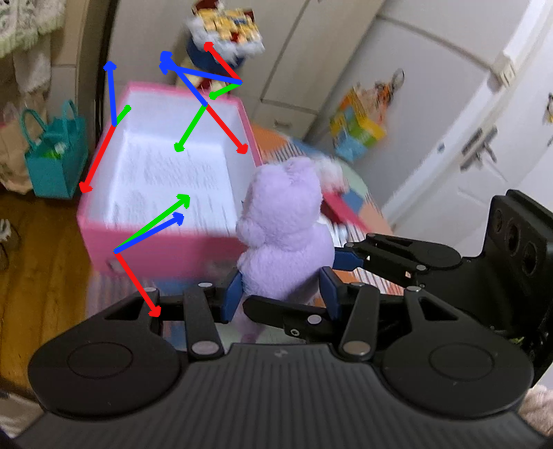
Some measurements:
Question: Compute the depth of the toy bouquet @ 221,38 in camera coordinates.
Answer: 23.6 inches

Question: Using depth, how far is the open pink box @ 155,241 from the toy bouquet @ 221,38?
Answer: 25.7 inches

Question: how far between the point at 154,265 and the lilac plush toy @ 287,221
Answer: 7.2 inches

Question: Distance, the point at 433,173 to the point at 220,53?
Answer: 32.4 inches

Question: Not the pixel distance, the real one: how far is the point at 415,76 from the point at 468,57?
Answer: 9.8 inches

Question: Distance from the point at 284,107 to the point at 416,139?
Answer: 26.1 inches

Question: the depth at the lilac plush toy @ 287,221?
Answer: 5.3 inches

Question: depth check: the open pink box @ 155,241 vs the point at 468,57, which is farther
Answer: the point at 468,57

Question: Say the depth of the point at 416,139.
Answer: 31.3 inches

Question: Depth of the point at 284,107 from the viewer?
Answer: 47.0 inches

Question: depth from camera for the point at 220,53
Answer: 24.6 inches

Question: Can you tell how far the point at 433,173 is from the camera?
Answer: 32.2 inches

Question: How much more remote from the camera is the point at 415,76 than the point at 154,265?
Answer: 21.2 inches

